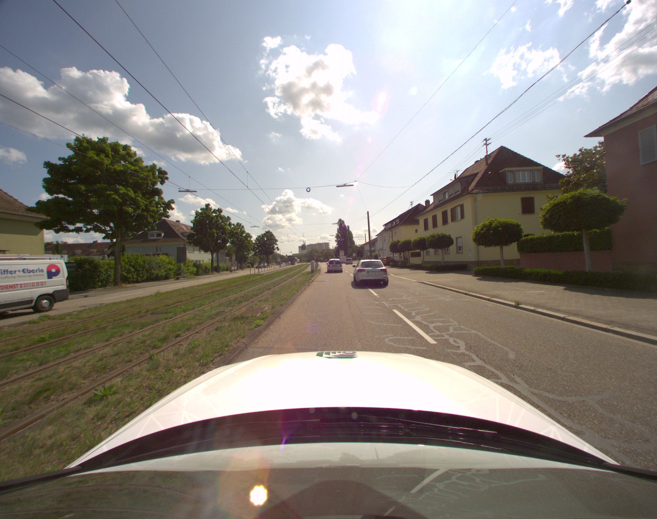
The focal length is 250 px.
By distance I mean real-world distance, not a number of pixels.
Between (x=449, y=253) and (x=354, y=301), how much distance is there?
20931 millimetres

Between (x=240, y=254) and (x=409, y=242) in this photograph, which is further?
(x=240, y=254)

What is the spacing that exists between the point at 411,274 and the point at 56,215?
26120mm

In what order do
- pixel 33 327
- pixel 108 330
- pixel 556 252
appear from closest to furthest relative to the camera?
1. pixel 108 330
2. pixel 33 327
3. pixel 556 252

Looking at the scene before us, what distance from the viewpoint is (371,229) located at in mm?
49335

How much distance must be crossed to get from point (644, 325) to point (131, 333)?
10.9m

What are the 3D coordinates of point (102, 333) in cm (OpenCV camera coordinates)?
(-570, 183, 607)

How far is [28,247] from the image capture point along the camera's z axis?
21.1 meters

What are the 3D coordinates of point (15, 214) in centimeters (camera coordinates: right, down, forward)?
(-2571, -345, 1989)

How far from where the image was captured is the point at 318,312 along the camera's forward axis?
7144mm

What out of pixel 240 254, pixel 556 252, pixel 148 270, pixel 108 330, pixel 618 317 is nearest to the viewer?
pixel 618 317

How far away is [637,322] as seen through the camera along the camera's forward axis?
490cm

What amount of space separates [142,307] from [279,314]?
7.16m

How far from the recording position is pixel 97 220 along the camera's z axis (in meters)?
19.2

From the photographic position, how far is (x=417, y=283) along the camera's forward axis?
1405cm

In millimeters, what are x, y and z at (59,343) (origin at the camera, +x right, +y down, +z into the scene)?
(-6123, 1874, 5492)

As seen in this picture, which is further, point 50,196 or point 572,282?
point 50,196

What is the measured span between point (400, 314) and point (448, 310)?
1476mm

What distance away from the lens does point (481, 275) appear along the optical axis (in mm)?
15269

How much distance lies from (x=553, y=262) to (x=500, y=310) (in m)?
10.8

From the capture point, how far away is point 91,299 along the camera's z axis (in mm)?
15083

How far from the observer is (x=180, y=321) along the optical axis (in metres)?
6.89
